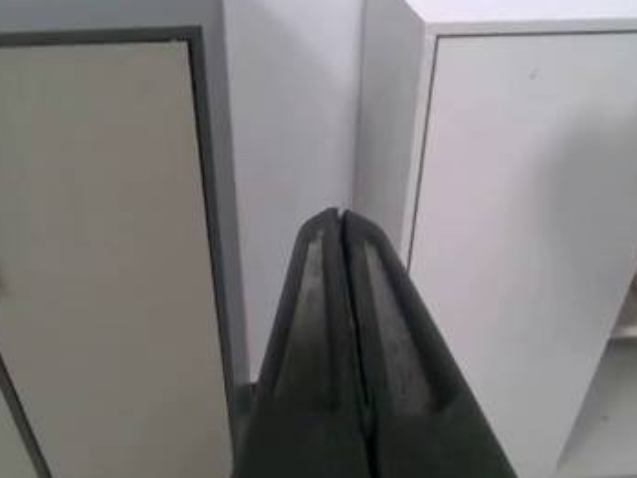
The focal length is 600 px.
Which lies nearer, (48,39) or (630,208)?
(48,39)

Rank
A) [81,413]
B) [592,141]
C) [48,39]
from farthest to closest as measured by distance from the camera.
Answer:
[81,413], [592,141], [48,39]

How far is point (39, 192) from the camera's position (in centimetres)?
49.8

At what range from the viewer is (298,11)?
2.270 ft

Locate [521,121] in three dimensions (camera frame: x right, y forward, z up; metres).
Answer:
(0.167, 0.502, 0.097)

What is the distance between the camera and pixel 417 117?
491mm

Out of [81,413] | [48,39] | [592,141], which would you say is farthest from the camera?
[81,413]

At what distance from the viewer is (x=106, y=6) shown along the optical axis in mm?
489

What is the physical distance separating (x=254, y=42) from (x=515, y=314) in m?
0.43

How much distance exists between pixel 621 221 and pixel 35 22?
1.770 ft

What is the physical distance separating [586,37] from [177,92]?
12.57 inches

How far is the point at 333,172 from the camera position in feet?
2.66

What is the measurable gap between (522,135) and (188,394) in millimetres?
436

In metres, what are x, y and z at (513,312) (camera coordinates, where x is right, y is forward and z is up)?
(0.202, 0.625, -0.078)

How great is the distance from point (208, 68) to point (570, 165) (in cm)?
32.1

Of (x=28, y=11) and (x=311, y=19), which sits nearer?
(x=28, y=11)

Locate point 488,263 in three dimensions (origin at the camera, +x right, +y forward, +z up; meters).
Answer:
(0.164, 0.584, -0.025)

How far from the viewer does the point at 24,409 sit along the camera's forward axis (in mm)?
642

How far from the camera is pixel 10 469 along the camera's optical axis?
27.40 inches

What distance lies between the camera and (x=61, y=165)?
486 millimetres

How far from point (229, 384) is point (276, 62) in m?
0.38

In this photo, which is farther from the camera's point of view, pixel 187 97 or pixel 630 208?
pixel 630 208

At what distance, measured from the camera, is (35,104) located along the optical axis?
0.46 meters
